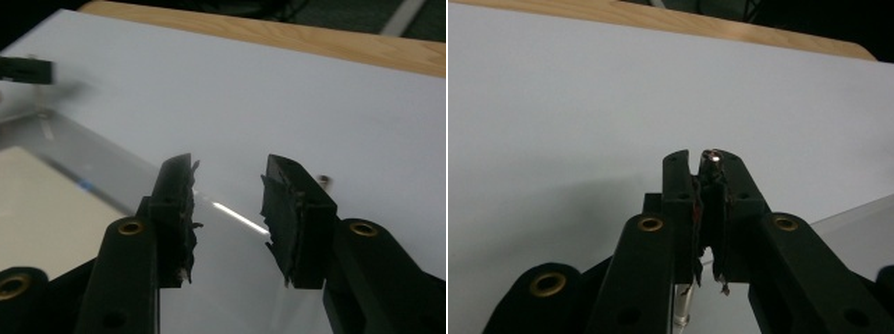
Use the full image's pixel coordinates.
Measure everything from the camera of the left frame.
Q: Can you tell how far the spot at pixel column 426, row 182 is from the camera? Use a full sentence.
A: The picture puts the spot at pixel column 426, row 182 at a depth of 206 millimeters.
Q: How far back from the lens is the spot at pixel column 299, row 311? Use a full sentence.
A: Relative to the camera, the spot at pixel column 299, row 311 sits at a depth of 175 millimeters.
Q: The spot at pixel column 381, row 197 from the spot at pixel column 299, row 311, distance? Use a full sentence.
A: The spot at pixel column 381, row 197 and the spot at pixel column 299, row 311 are 92 millimeters apart.
